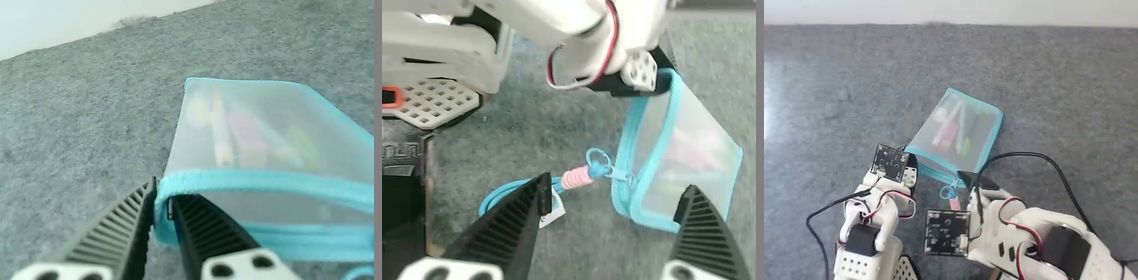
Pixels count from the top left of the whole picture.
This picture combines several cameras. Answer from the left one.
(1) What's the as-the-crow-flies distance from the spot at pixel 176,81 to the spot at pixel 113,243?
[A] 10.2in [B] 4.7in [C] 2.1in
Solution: [A] 10.2in
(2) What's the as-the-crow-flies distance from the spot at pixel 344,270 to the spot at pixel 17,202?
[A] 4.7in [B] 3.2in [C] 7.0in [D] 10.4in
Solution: [D] 10.4in
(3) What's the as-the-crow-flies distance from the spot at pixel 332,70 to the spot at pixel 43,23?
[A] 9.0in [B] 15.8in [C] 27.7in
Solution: [B] 15.8in
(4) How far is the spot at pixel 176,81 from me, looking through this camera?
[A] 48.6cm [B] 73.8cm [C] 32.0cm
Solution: [C] 32.0cm
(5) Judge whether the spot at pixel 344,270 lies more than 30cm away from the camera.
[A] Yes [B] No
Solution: [B] No
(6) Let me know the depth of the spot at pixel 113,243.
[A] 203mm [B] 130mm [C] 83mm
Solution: [C] 83mm
